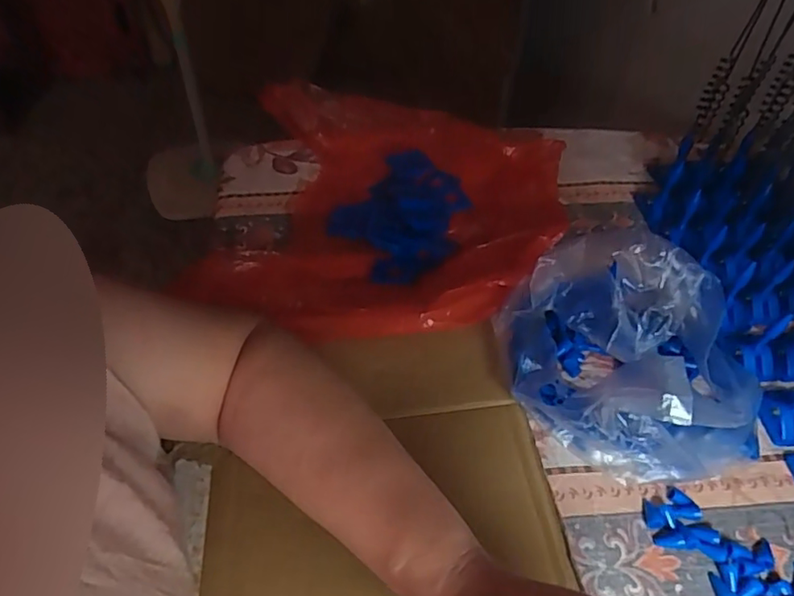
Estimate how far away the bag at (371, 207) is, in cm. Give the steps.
Edges: (190, 269), (532, 269)
Physical size ≈ 32.3 cm
Size in pixels = 532 - 190 = 342 px
Focal length ≈ 550 px
Depth = focal length · physical size / size in pixels = 550 · 32.3 / 342 = 51.9 cm
